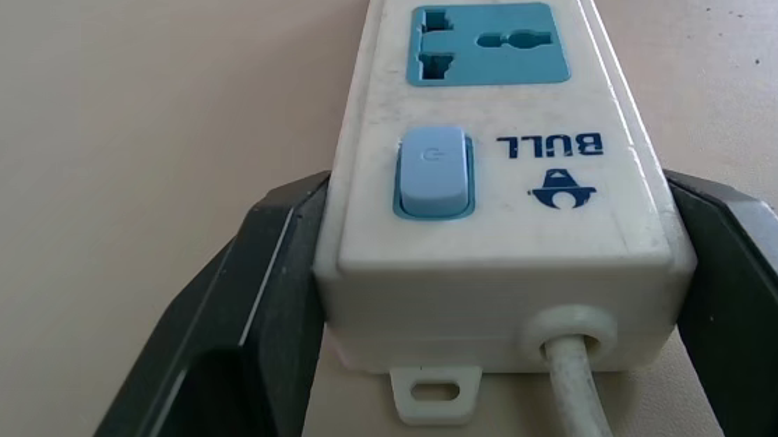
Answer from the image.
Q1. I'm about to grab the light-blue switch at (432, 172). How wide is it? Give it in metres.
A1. 0.012

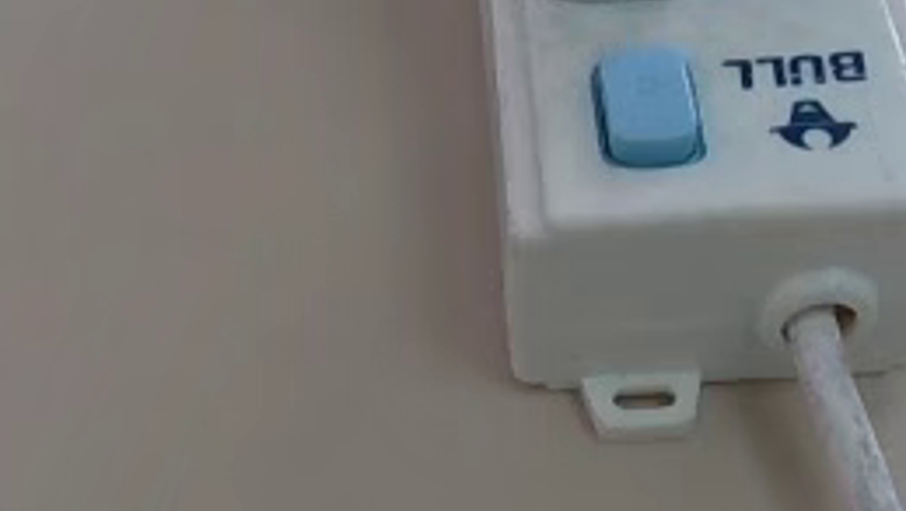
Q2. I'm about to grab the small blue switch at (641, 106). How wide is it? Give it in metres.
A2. 0.012

